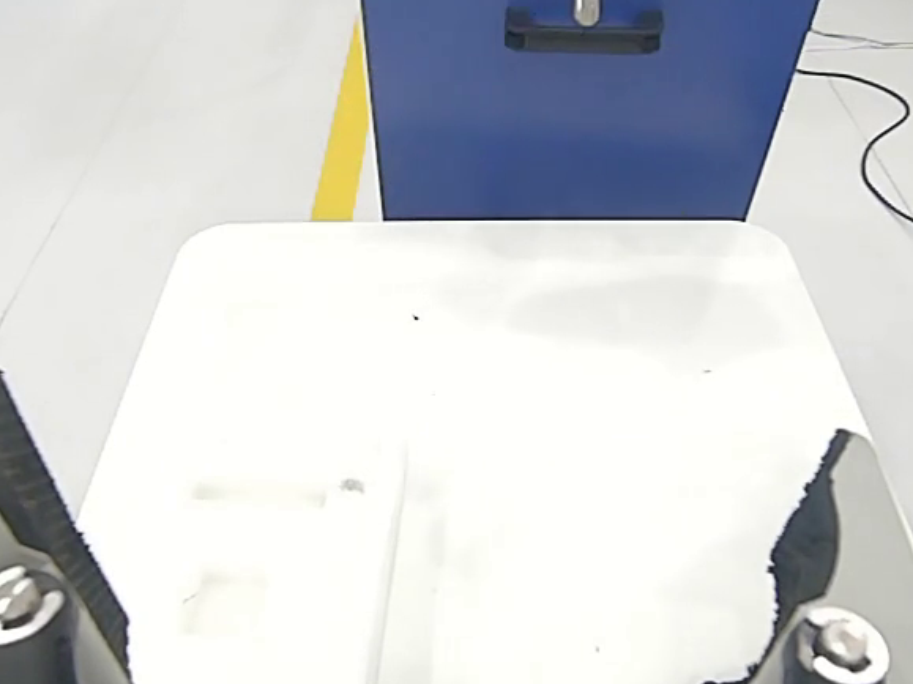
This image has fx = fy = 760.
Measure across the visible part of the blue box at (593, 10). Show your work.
Actual span: about 40.2 cm
Edges: (363, 10), (814, 10)
Span in the image = 814 - 363 = 451 px
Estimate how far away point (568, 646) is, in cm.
47.9
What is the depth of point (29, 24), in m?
2.464
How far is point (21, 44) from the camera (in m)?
2.381
